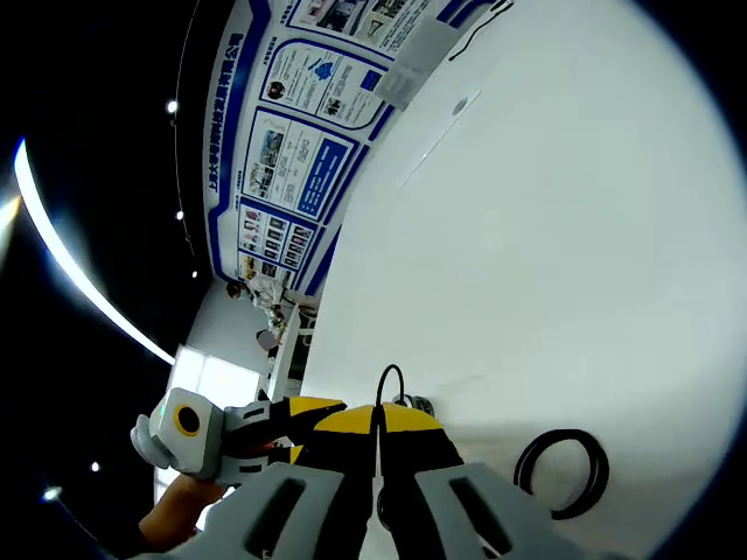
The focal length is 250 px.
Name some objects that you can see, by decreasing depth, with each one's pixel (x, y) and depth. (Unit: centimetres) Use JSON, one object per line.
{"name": "blue and white poster", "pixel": [283, 240], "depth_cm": 315.4}
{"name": "blue and white poster", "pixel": [292, 165], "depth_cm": 218.3}

